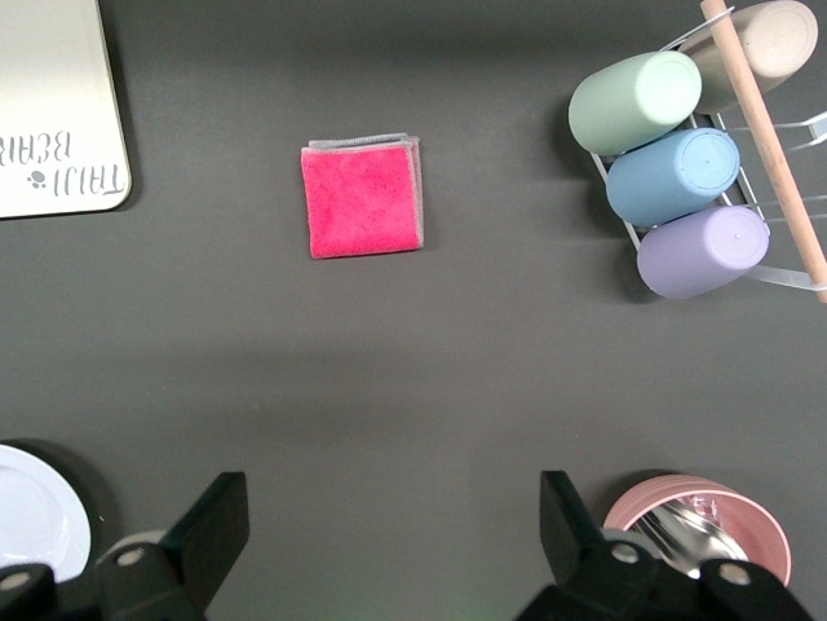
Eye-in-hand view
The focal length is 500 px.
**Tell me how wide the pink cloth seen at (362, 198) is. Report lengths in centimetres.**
approx. 12.3 centimetres

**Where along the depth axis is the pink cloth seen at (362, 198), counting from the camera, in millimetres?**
approx. 526 millimetres

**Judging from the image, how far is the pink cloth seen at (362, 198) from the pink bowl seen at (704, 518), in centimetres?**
approx. 51.5 centimetres

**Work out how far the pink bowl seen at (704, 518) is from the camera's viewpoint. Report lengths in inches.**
approx. 21.8 inches

